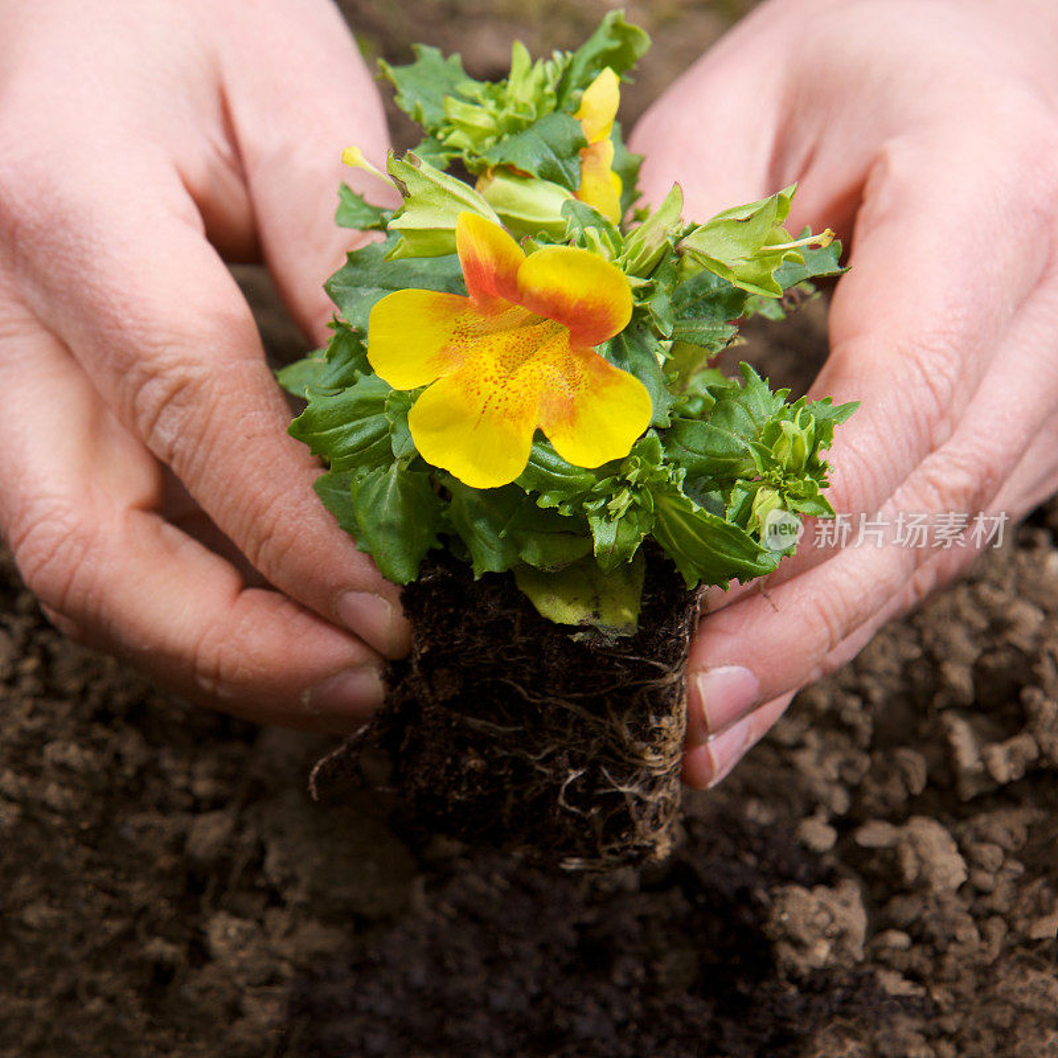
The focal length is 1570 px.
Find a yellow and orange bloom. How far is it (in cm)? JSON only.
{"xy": [511, 357], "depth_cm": 26.5}
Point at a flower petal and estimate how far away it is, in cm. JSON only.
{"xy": [475, 426], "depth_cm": 26.1}
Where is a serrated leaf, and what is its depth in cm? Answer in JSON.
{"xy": [388, 279], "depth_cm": 29.8}
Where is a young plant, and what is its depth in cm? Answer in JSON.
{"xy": [558, 363], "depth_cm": 26.1}
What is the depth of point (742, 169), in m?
0.43
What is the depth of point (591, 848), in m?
0.36
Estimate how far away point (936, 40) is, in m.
0.41
